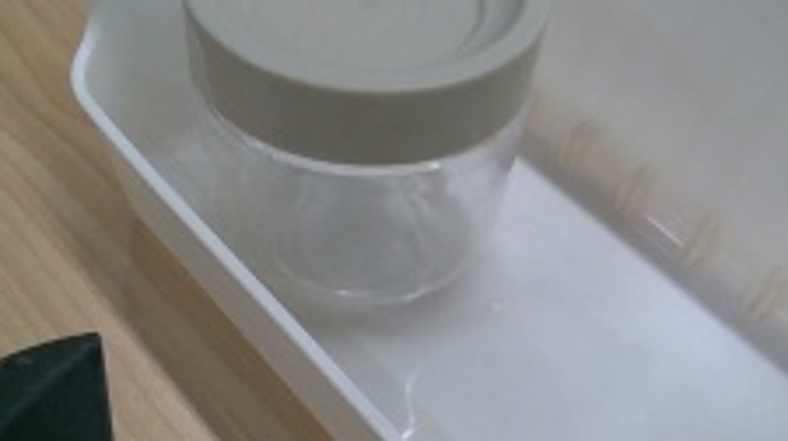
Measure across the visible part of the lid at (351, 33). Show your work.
Actual size ~ 6.9 cm
Edge pixels: (194, 33), (541, 33)
Apparent size = 541 - 194 = 347 px
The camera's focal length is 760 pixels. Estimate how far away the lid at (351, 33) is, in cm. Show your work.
Depth = focal length * actual size / apparent size = 760 * 6.9 / 347 = 15.1 cm
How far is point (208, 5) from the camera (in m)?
0.153
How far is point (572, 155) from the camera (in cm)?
25.0
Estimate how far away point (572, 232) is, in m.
0.242
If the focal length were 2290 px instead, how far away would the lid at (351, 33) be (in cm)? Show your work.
Depth = focal length * actual size / apparent size = 2290 * 6.9 / 347 = 45.5 cm
